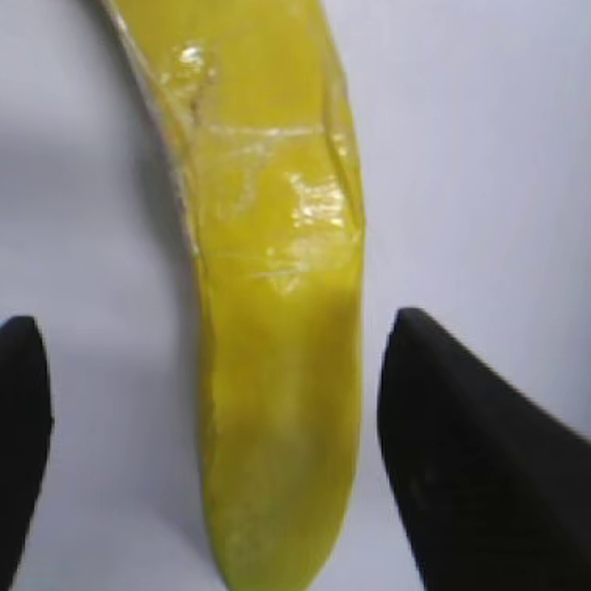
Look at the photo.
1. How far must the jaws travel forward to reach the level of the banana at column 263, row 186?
About 1.1 cm.
